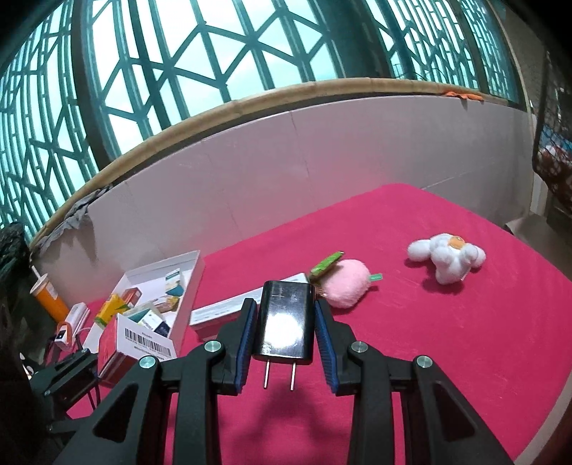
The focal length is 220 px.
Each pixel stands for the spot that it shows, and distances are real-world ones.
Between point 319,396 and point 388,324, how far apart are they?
0.383 feet

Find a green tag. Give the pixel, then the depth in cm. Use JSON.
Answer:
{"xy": [326, 265], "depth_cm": 25.8}

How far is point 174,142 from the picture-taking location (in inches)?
16.56

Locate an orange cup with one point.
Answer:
(48, 295)

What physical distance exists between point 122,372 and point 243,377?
0.283 feet

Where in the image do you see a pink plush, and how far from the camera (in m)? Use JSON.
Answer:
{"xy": [346, 283], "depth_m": 0.258}

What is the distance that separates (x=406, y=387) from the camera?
5.8cm

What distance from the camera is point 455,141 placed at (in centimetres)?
56.7

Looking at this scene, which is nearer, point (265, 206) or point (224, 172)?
point (224, 172)

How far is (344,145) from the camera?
1.608 ft

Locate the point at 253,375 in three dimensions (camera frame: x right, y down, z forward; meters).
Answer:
(-0.039, 0.169, 0.220)

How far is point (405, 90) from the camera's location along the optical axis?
0.508 m

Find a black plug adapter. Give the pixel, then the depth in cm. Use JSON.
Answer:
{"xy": [285, 322], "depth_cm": 10.3}

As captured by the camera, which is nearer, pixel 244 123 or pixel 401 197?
pixel 244 123

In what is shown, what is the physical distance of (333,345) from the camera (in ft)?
0.256

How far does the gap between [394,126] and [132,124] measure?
2.594 feet

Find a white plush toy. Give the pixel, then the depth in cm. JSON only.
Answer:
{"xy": [448, 256], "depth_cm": 21.5}

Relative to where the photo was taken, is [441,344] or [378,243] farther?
[378,243]

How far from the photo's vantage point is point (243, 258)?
0.452 metres

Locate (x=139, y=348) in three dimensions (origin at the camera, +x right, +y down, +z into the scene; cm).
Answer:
(-8.4, 6.5, 9.3)

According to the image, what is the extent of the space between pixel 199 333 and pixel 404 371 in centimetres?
28.4

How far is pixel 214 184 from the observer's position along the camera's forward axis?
453mm
